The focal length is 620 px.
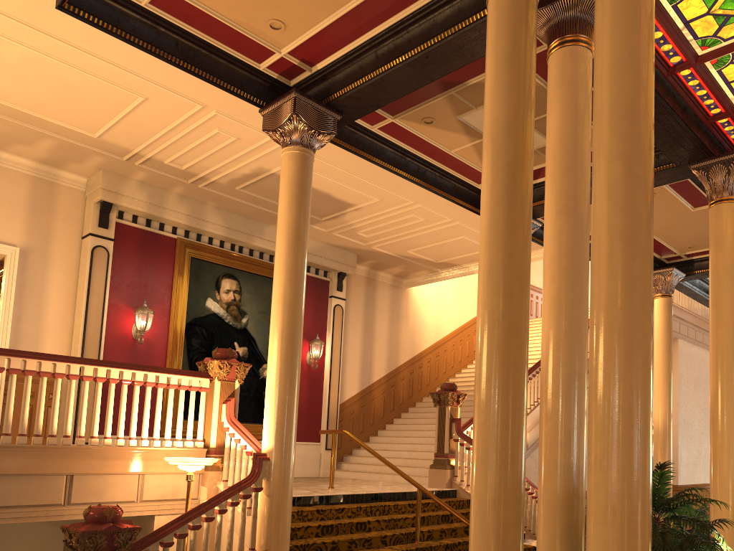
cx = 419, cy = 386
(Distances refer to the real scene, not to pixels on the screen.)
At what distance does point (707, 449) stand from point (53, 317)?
18740mm

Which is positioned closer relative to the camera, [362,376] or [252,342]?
[252,342]

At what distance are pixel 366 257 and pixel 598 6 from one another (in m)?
10.2

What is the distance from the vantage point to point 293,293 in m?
6.63

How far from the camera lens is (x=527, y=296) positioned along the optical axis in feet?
13.5

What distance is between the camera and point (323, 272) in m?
13.3

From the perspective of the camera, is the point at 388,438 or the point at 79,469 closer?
the point at 79,469

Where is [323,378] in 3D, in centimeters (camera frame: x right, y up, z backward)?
(-196, 17, -1317)

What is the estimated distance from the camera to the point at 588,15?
16.0ft

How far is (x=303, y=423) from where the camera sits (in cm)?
1274

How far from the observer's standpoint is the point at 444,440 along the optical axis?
1045 cm

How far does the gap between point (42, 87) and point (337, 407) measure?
7622 mm

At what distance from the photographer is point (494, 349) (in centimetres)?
401

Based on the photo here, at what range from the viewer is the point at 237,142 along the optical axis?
864cm

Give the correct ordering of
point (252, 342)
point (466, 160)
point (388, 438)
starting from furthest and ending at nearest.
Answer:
point (388, 438), point (252, 342), point (466, 160)

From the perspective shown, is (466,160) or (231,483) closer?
(231,483)

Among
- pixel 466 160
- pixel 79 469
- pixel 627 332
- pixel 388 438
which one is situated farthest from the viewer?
pixel 388 438

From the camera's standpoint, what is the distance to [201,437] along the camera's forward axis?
7.25 m

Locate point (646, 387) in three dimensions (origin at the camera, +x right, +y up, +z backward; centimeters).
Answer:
(127, -1, -344)

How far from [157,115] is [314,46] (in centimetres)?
281

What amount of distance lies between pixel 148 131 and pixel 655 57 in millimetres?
6392

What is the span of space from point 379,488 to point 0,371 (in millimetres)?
5542

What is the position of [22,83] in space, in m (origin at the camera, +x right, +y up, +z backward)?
(-4.70, 3.58, -7.36)
